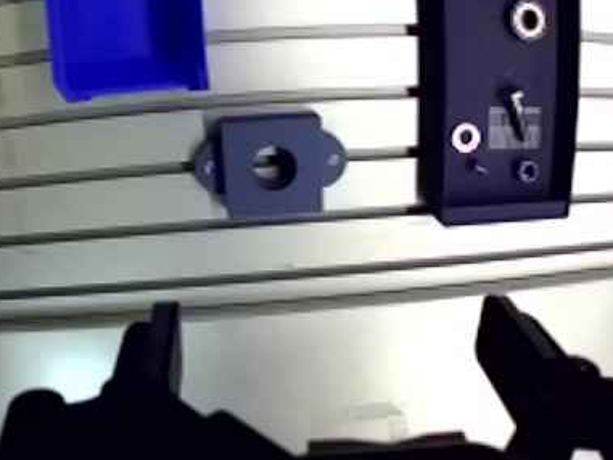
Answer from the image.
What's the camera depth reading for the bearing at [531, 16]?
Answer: About 46.7 centimetres.
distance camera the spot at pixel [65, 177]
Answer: 47.1 centimetres from the camera.
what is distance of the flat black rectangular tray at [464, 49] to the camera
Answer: Looks like 47.3 centimetres.
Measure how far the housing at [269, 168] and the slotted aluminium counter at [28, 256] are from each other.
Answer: 21.6 centimetres or so.
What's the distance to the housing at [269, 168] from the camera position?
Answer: The depth is 48.5 centimetres.
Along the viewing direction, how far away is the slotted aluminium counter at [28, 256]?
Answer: Around 48.2 centimetres.
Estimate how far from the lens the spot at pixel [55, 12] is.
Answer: I'd say 35.4 centimetres.
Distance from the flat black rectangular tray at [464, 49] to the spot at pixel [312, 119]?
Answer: Around 14.0 centimetres, point to point.
